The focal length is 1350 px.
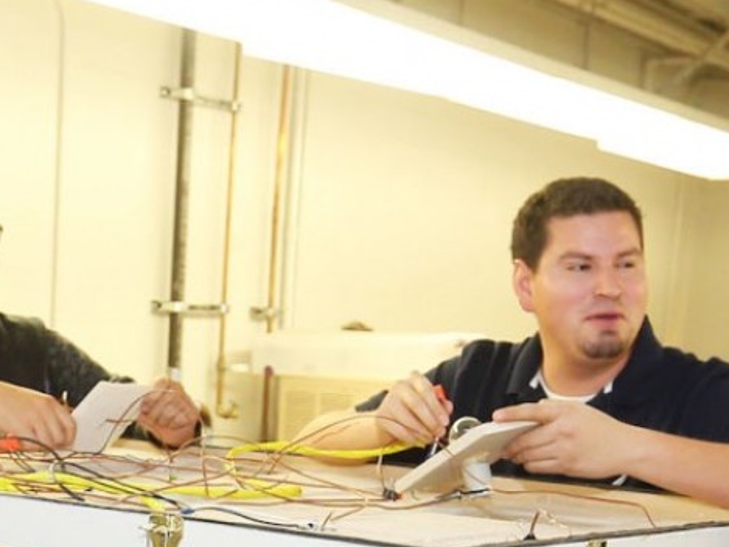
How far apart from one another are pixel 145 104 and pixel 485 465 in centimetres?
330

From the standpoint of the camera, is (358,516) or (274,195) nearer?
(358,516)

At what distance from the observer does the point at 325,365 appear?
4.49m

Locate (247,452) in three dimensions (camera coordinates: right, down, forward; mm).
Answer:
(-143, 215, 1595)

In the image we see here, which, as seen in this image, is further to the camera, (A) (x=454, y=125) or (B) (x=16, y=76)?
(A) (x=454, y=125)

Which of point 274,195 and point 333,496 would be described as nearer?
point 333,496

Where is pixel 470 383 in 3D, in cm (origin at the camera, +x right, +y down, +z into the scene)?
(16, 18, 222)

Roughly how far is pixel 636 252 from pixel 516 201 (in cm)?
458

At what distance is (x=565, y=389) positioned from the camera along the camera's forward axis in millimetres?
2087

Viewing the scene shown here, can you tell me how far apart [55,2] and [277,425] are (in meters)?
1.57

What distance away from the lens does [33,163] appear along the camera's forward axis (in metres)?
4.03

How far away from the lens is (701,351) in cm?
840

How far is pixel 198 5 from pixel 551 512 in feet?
4.13

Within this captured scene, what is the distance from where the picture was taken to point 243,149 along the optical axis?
4891 mm

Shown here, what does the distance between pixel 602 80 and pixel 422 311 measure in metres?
2.85

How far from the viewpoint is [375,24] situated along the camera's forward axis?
8.17ft

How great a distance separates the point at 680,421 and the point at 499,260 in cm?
468

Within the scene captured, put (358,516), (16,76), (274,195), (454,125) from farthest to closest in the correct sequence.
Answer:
(454,125) → (274,195) → (16,76) → (358,516)

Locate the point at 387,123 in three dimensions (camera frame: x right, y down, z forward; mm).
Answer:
(69, -610, 5703)

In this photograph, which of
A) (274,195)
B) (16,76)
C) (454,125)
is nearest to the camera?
(16,76)

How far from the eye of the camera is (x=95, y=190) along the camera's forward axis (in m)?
4.26

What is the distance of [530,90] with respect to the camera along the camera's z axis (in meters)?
3.12

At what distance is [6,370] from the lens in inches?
89.9
